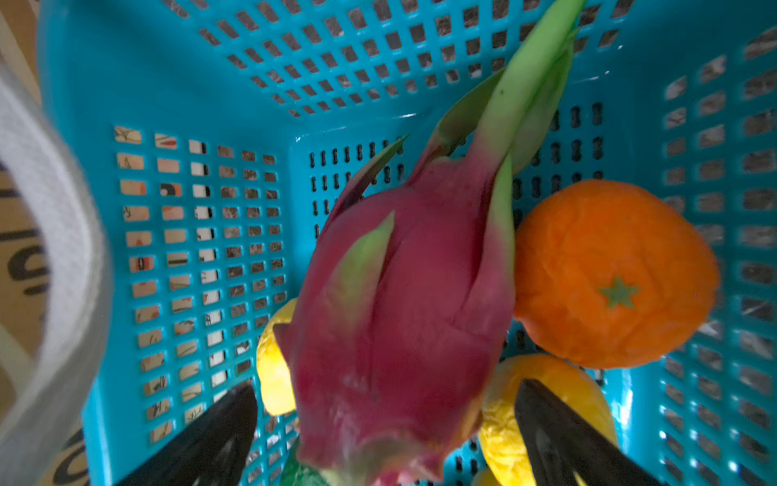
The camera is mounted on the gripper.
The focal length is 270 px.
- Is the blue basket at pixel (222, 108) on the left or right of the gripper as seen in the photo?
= left
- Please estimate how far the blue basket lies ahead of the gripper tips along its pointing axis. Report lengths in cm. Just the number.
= 10.1
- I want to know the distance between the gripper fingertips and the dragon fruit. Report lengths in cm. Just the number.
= 2.8
